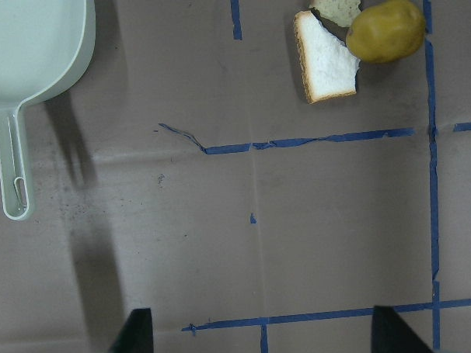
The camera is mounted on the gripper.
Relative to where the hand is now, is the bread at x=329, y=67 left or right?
right
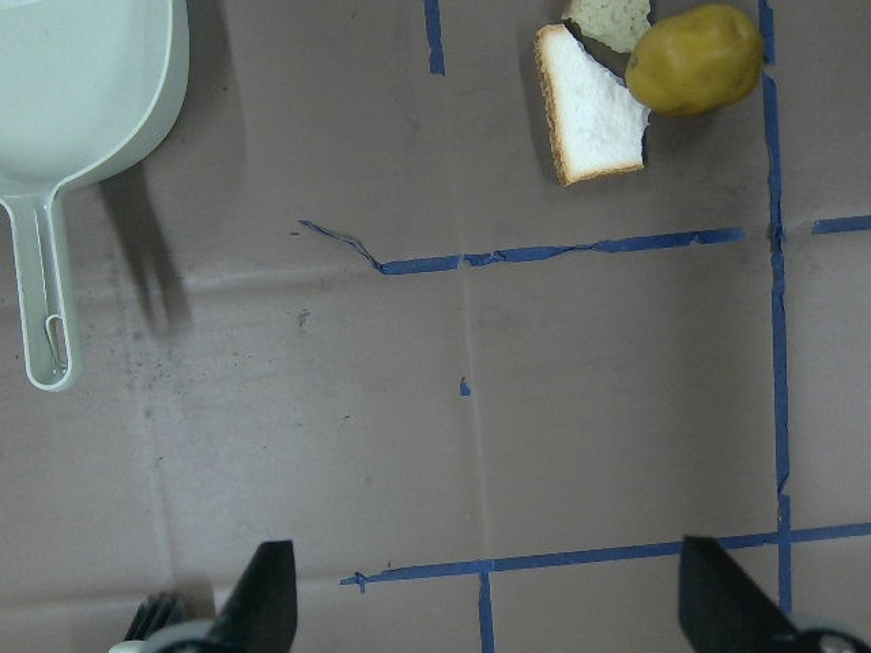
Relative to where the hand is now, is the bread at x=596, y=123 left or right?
right
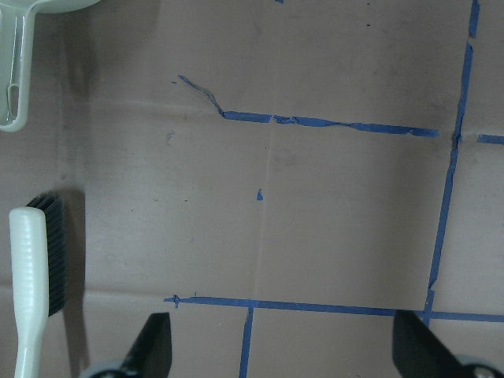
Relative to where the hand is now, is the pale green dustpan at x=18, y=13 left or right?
left
